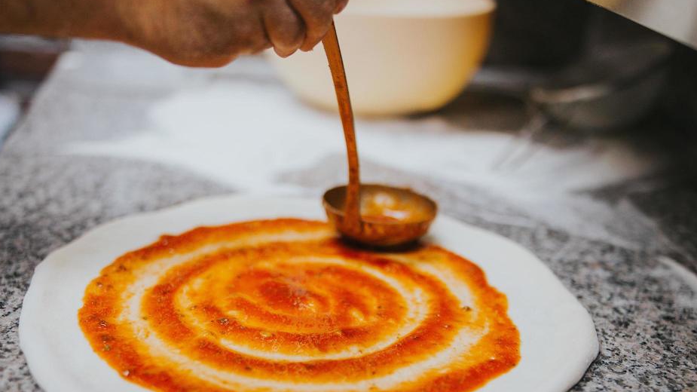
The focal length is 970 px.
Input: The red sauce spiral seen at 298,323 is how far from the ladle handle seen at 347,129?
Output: around 14.9 centimetres
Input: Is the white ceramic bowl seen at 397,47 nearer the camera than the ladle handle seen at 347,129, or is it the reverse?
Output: the ladle handle
